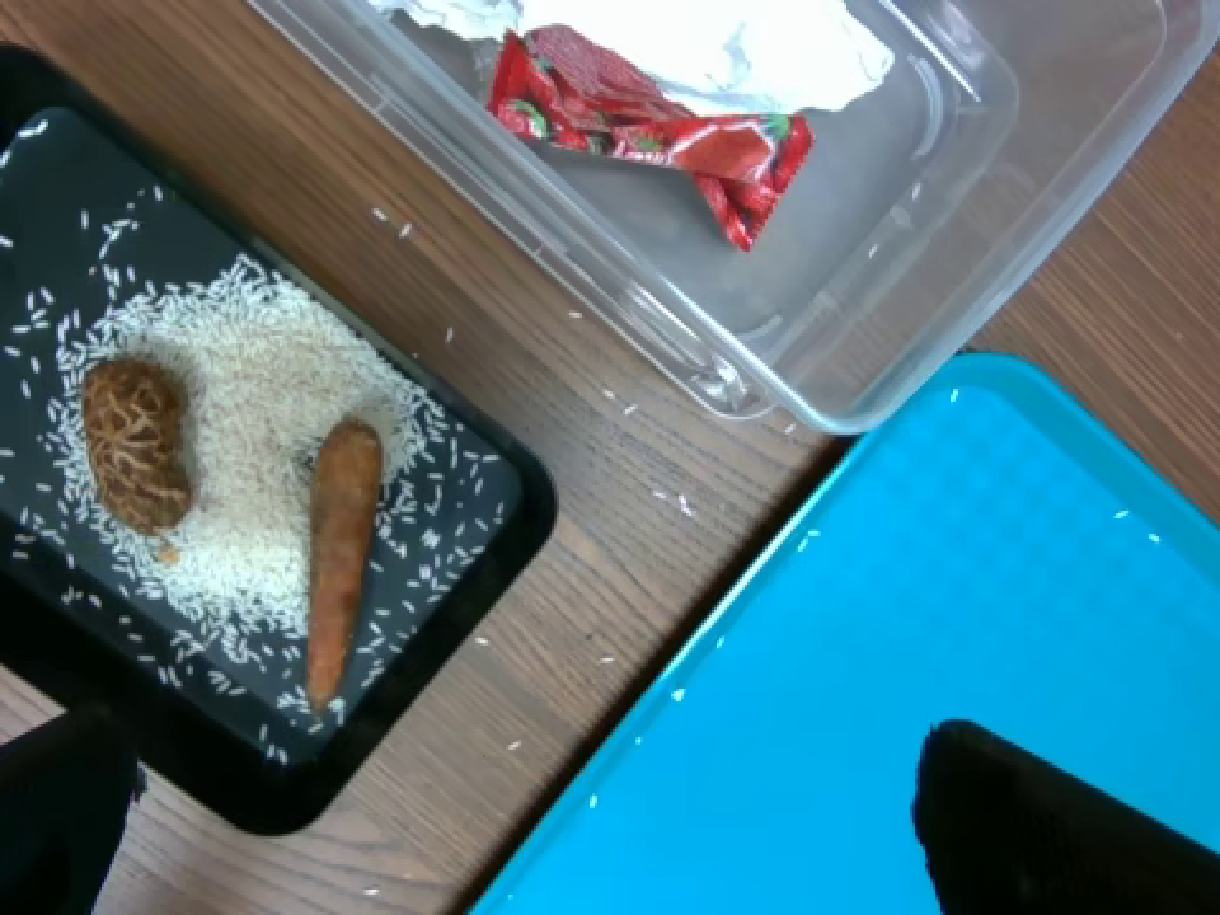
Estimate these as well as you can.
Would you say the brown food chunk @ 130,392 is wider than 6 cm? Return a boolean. false
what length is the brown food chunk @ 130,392 Estimated 6.7 cm.
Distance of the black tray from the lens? Maybe 31.6 cm.
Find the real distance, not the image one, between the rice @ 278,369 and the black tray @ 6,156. 13.0 cm or so.
